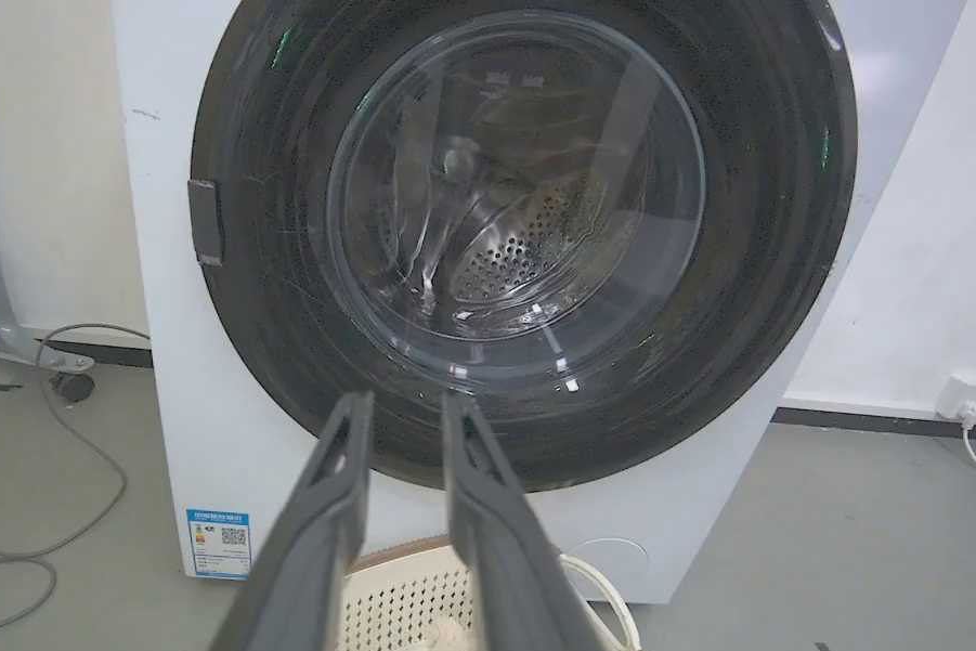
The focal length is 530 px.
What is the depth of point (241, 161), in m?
0.379
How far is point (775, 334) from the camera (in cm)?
43.2
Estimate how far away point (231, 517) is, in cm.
59.2
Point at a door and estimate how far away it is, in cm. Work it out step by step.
Location: (768, 218)
Opposite edges: (194, 245), (836, 245)
Size in the image = 836 - 194 = 642 px
Actual size ≈ 48.5 cm
Depth = focal length * actual size / size in the image = 530 * 48.5 / 642 = 40.0 cm
